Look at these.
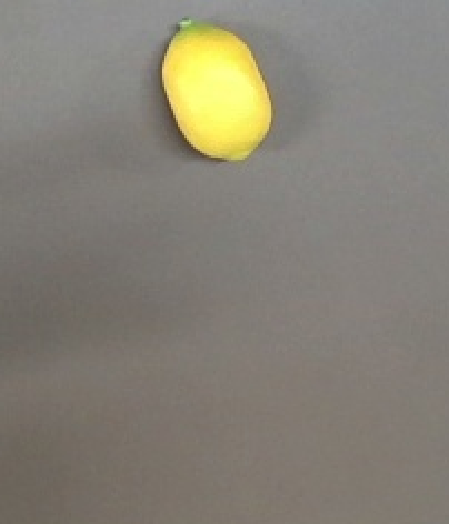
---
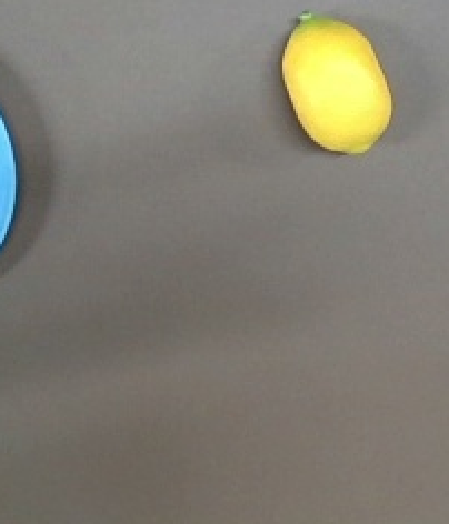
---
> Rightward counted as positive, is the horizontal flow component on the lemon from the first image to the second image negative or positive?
Positive
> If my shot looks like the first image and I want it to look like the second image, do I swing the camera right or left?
Left
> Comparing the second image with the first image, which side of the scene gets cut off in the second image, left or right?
Right
